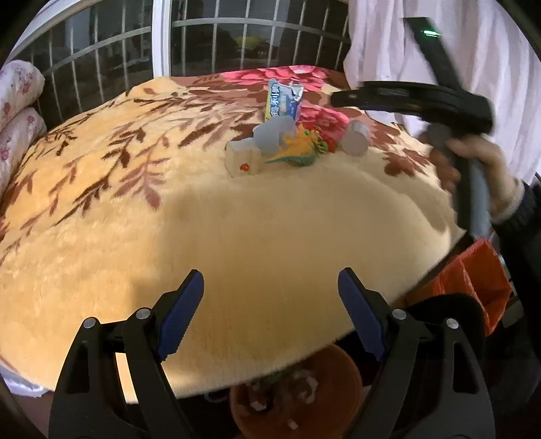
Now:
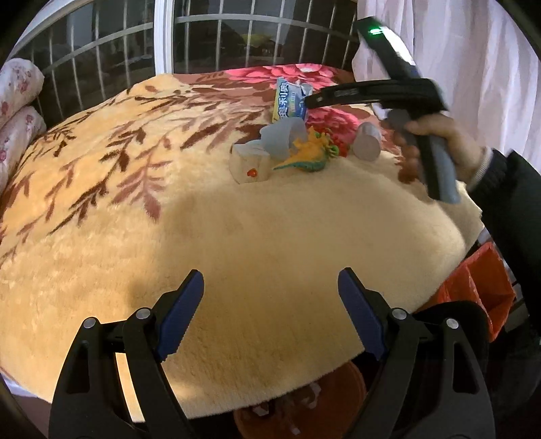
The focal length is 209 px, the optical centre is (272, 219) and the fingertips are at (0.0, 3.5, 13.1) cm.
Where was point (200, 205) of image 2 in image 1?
[197, 196]
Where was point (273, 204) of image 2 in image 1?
[265, 196]
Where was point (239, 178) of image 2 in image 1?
[233, 172]
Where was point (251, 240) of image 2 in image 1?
[245, 230]
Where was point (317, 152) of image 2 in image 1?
[306, 148]
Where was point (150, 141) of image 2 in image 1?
[150, 140]
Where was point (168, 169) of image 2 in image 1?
[167, 165]
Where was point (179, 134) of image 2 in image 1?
[176, 133]
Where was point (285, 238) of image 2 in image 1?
[278, 229]
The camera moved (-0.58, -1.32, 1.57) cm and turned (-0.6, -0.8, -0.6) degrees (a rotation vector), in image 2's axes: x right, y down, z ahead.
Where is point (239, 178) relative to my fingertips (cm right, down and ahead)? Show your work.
Same point in image 1: (233, 172)
Lens distortion: small
Corrected for the turn = (233, 172) rotated by (0.6, 0.8, 0.6) degrees = (236, 169)
Disparity in y = 169 − 178 = -9 px, too small to triangulate
Estimated depth ≈ 22.1 cm
Right of the camera ≈ -3.5 cm
Down from the camera ≈ -4.5 cm
From the fingertips = (right, down, depth) − fingertips = (-3.5, -4.5, 22.1) − (0.0, 3.5, 13.1) = (-3.5, -8.0, 9.0) cm
Between the fingers? no
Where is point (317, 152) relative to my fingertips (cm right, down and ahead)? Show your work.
Same point in image 1: (306, 148)
Lens distortion: small
Corrected for the turn = (306, 148) rotated by (0.6, 0.8, 0.6) degrees = (310, 146)
Disparity in x = 310 − 317 = -7 px, too small to triangulate
Estimated depth ≈ 24.6 cm
Right of the camera ≈ 5.6 cm
Down from the camera ≈ -8.3 cm
From the fingertips = (right, down, depth) − fingertips = (5.6, -8.3, 24.6) − (0.0, 3.5, 13.1) = (5.6, -11.8, 11.5) cm
Between the fingers? no
